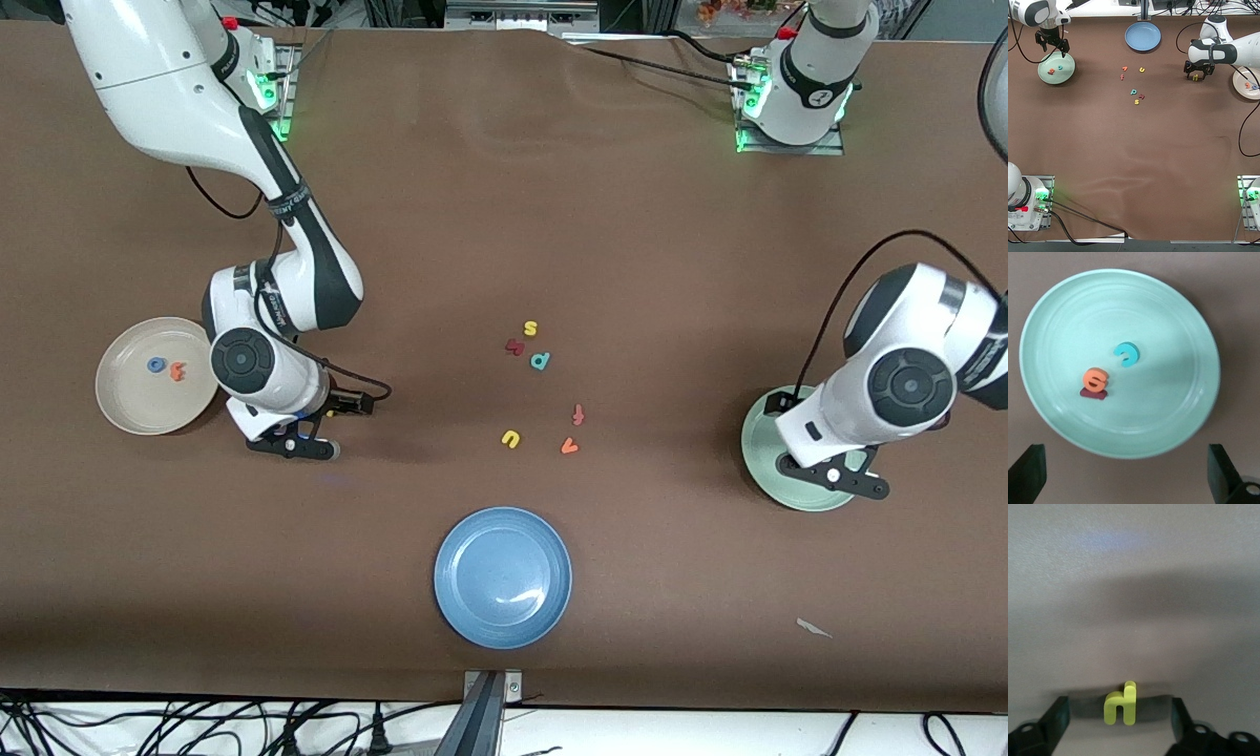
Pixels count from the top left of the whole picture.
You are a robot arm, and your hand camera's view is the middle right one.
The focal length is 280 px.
What would you say the width of the green plate @ (x=1164, y=314) is in mm? Leave out the unit.
196
